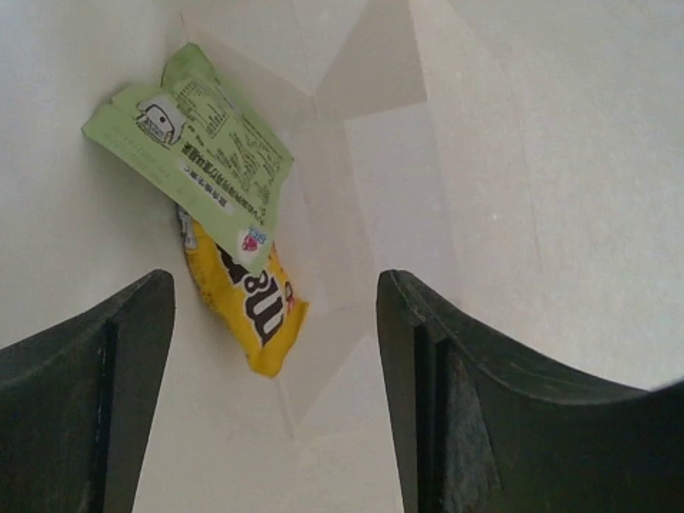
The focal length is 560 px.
Would pulling the light green packet at (189,135) to the left bring it closer to the centre of the photo?
no
From the camera's view, if a tape measure were pulled out from the light green packet at (189,135) to reach the gripper, which way would it extend, left or right?
right
